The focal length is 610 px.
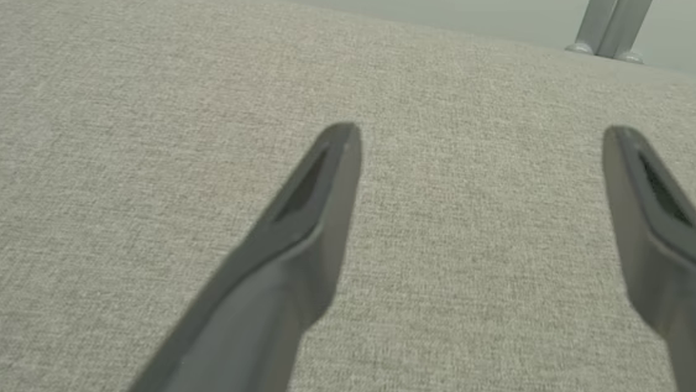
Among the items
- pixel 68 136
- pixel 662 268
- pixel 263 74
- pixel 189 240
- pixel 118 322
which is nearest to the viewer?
pixel 662 268

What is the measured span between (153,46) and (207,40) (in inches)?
1.13

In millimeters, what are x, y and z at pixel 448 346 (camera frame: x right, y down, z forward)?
(35, 51, 213)

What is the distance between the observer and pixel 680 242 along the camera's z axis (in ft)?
0.24

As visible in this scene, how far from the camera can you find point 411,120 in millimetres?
304

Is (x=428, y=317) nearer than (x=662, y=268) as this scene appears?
No

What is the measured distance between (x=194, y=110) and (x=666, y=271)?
0.840 ft

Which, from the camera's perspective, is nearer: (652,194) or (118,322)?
(652,194)

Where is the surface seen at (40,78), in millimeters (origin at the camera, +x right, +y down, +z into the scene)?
(-146, -58, 310)

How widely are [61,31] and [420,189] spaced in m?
0.22

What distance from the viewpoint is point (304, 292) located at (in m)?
0.08

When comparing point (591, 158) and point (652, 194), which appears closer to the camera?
point (652, 194)

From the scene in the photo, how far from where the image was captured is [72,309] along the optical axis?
217 mm

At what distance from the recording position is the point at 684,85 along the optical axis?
38.3 centimetres

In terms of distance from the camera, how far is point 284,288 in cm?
7.9

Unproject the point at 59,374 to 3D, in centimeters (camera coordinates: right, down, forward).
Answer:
(-8.3, 5.1, 20.1)

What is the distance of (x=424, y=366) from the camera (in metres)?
0.21

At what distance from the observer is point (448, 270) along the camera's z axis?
23.6 centimetres

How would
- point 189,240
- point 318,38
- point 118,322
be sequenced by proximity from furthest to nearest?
point 318,38, point 189,240, point 118,322

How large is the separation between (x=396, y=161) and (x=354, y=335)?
92 millimetres

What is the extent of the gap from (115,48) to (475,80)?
197mm

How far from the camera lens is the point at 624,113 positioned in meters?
0.34

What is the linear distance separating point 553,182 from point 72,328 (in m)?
0.20
